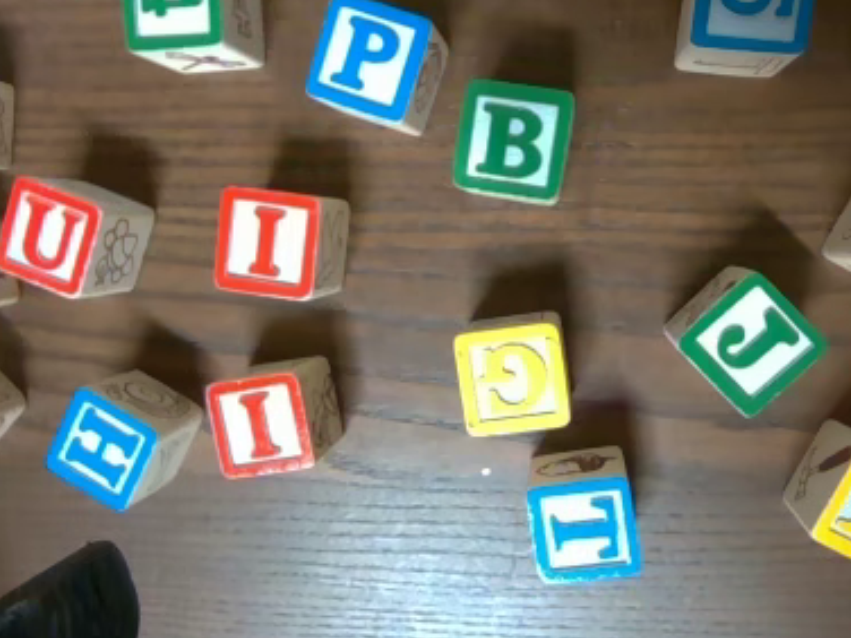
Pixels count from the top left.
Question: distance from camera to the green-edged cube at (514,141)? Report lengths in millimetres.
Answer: approximately 202 millimetres

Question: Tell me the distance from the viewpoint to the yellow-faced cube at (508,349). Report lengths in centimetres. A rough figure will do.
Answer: approximately 21 centimetres

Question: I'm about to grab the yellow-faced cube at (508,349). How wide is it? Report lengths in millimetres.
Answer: approximately 30 millimetres

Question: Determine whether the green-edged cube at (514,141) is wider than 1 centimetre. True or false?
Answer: true

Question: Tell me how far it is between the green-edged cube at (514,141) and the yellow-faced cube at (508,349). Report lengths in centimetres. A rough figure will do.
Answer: approximately 6 centimetres

